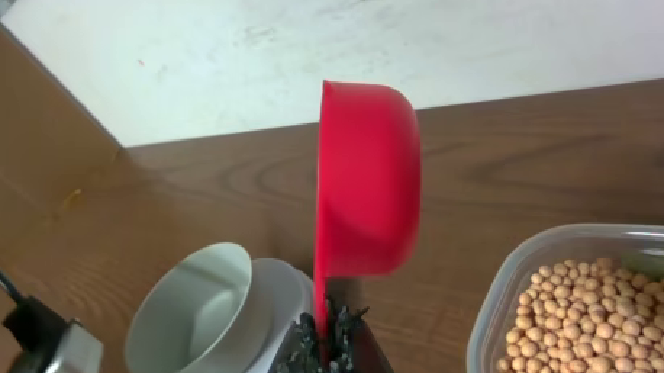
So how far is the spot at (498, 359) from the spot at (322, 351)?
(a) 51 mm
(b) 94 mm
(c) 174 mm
c
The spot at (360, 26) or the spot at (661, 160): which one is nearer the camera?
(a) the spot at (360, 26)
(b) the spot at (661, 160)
b
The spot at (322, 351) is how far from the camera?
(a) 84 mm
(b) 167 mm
a
